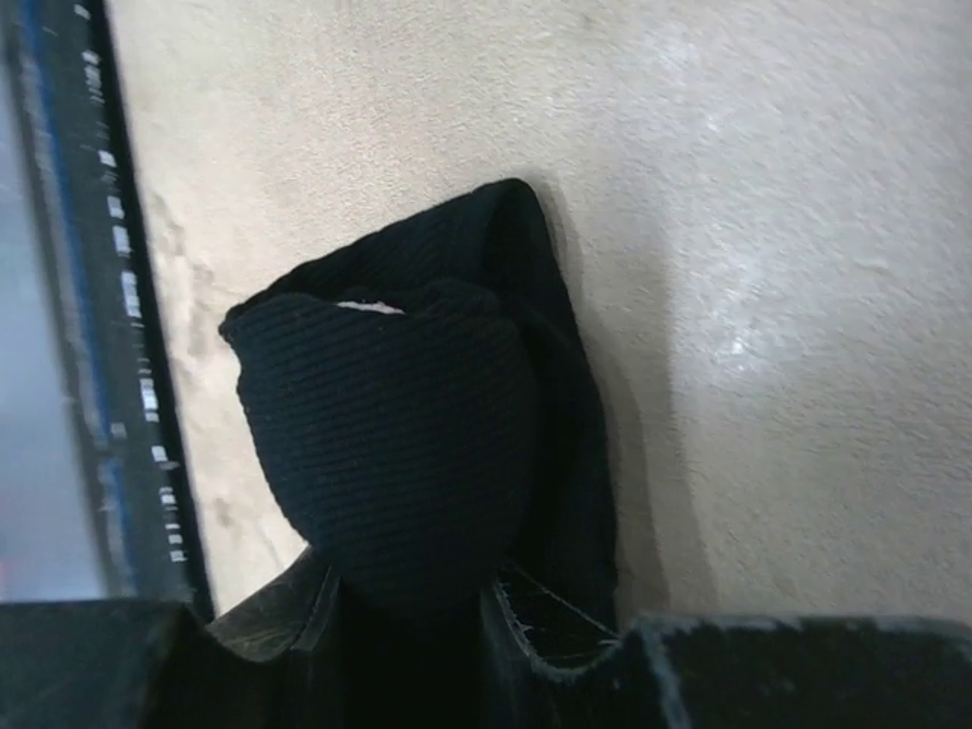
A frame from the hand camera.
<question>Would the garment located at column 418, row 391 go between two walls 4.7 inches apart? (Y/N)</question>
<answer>Y</answer>
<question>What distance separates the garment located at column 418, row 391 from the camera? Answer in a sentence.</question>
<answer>The camera is separated from the garment located at column 418, row 391 by 3.8 inches.</answer>
